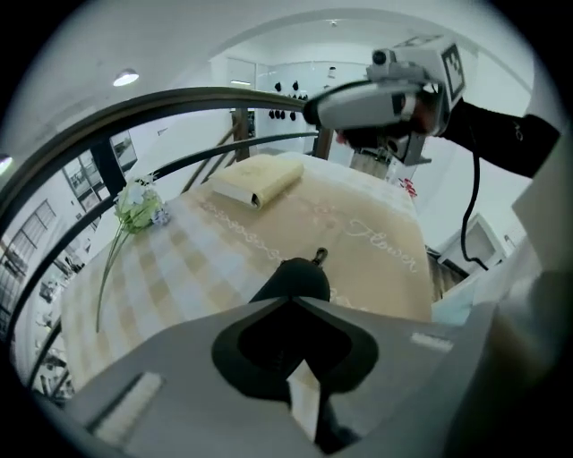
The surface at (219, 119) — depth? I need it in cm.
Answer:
About 154.3 cm from the camera.
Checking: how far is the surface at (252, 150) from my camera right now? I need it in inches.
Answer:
About 121.4 in.
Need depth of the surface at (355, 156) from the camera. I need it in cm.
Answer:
Depth: 369.7 cm.
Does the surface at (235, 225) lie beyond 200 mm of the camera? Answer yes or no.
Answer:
yes
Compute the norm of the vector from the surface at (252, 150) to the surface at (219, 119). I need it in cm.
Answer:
Straight line: 159.2 cm.
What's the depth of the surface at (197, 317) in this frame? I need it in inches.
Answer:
Depth: 5.0 in.
